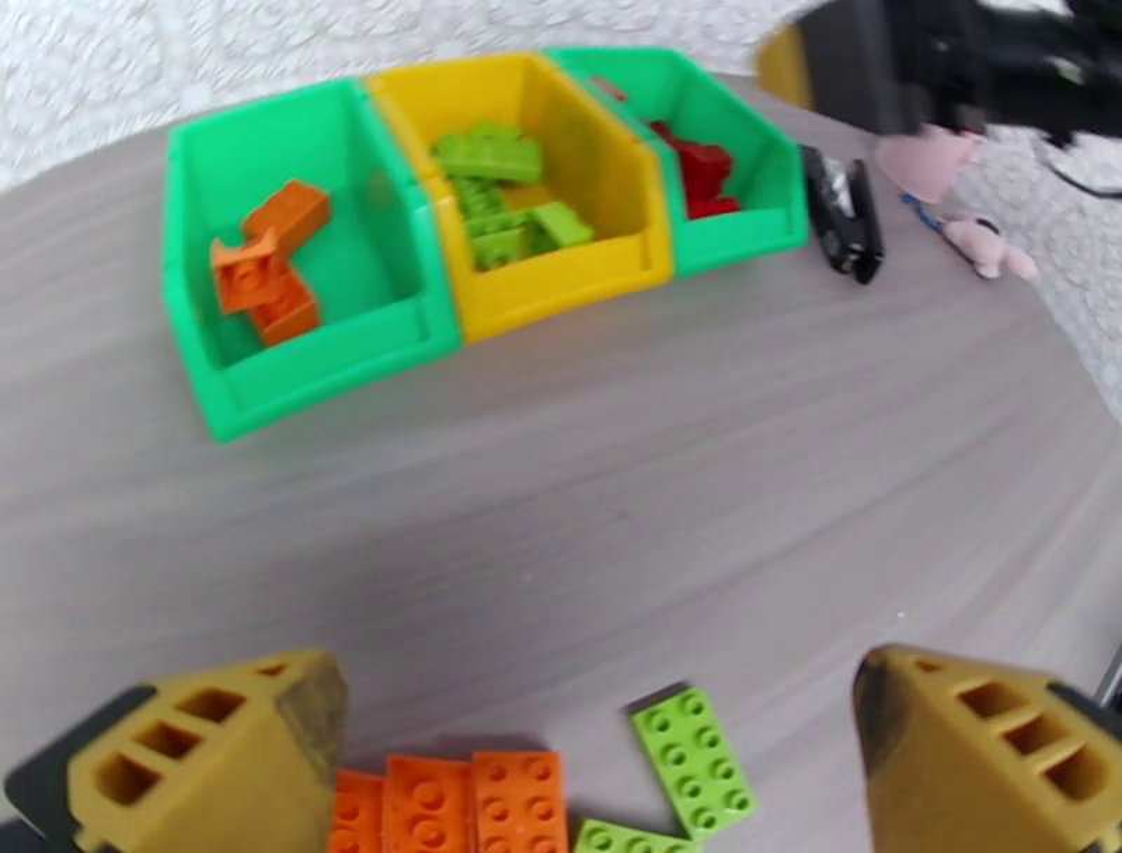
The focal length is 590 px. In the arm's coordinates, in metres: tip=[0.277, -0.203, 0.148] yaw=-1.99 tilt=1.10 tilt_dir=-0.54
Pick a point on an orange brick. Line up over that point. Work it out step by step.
Orange brick: pixel (516, 786)
Spot straight below the gripper: (508, 730)
Gap right in the picture: about 0.002 m
Gap up in the picture: about -0.023 m
Picture right, in the arm's axes = (cos(yaw), sin(yaw)) = (cos(-1.99), sin(-1.99)) = (-0.407, -0.913)
Picture up, in the arm's axes = (-sin(yaw), cos(yaw)) = (0.913, -0.407)
Move = gap right * picture right + gap up * picture up = 0.002 * (-0.407, -0.913) + (-0.023) * (0.913, -0.407) = (-0.022, 0.008) m
New position = tip + move = (0.277, -0.203) + (-0.022, 0.008) = (0.255, -0.195) m
Length of the move = sqrt((-0.022)^2 + 0.008^2) = 0.023 m
Lined up to begin with (within 0.02 m)? 0.023 >= 0.02, so no
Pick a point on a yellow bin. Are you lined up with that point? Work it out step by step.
Yellow bin: pixel (602, 170)
Spot straight below the gripper: (508, 730)
Gap right in the picture: about 0.025 m
Gap up in the picture: about 0.275 m
Picture right, in the arm's axes = (cos(yaw), sin(yaw)) = (cos(-1.99), sin(-1.99)) = (-0.407, -0.913)
Picture up, in the arm's axes = (-sin(yaw), cos(yaw)) = (0.913, -0.407)
Move = gap right * picture right + gap up * picture up = 0.025 * (-0.407, -0.913) + 0.275 * (0.913, -0.407) = (0.241, -0.135) m
New position = tip + move = (0.277, -0.203) + (0.241, -0.135) = (0.518, -0.338) m
Length of the move = sqrt(0.241^2 + (-0.135)^2) = 0.276 m
Lined up (within 0.02 m)? 0.276 >= 0.02, so no
